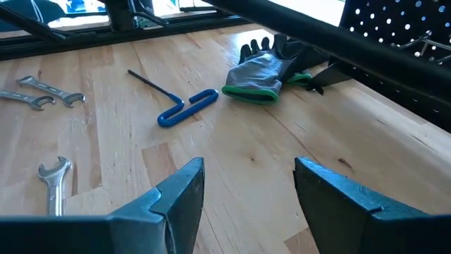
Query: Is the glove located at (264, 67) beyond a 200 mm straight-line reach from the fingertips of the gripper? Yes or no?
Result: yes
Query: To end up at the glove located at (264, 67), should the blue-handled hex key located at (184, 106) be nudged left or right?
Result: right
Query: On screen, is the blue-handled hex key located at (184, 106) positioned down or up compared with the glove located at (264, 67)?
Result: down
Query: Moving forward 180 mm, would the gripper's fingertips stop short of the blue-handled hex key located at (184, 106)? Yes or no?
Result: yes
